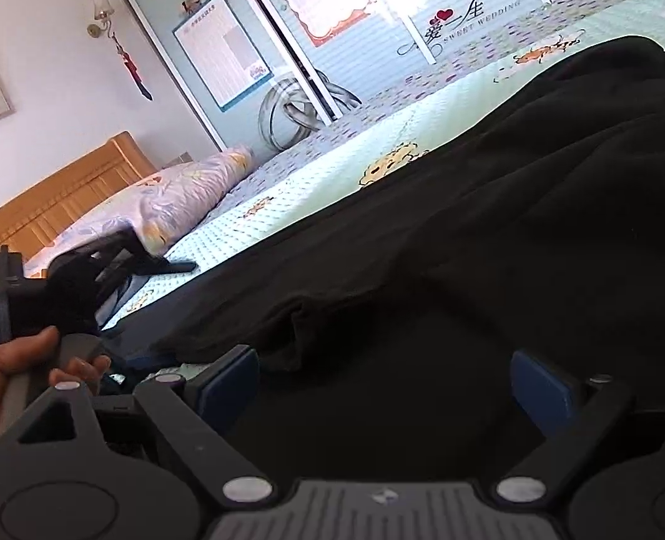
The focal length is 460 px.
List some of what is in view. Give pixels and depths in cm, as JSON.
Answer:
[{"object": "floral pillow", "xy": [187, 192], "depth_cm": 151.3}, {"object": "wooden headboard", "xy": [12, 218], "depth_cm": 144.2}]

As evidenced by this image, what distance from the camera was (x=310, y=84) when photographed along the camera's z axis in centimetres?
249.5

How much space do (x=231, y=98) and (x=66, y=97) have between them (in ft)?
3.411

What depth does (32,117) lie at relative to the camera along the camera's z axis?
5.766 feet

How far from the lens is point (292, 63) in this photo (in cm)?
244.7

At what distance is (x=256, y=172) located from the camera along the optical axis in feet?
5.944

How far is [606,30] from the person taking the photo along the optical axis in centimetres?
48.1

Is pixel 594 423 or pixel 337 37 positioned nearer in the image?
pixel 594 423

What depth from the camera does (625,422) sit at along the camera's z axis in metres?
0.072

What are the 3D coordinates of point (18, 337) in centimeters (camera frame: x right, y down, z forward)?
(-23.0, 5.2, 27.9)

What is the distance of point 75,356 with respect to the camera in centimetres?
29.4

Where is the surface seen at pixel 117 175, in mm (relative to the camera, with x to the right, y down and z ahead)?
(-985, -410, 1918)

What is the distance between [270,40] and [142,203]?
1.496 metres

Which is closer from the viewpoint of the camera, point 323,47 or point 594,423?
point 594,423

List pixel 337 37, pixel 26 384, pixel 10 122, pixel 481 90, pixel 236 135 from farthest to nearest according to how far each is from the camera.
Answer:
pixel 236 135
pixel 337 37
pixel 10 122
pixel 481 90
pixel 26 384

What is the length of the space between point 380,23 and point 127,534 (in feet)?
8.355

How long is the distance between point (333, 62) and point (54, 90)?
1.522 m

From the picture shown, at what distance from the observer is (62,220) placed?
162.1 cm
